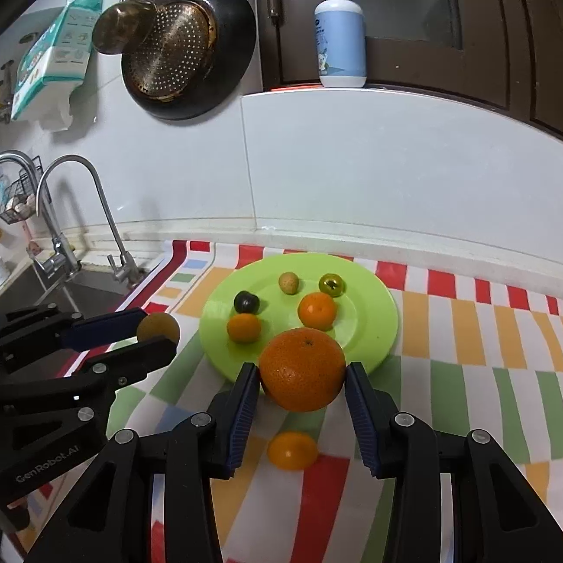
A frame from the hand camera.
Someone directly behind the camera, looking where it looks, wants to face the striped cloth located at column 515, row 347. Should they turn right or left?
Right.
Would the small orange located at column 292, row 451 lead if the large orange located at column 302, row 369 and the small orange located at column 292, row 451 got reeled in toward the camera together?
No.
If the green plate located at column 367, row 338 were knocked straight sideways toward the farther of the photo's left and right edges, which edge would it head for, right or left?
Left.
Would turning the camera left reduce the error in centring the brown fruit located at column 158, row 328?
Yes.
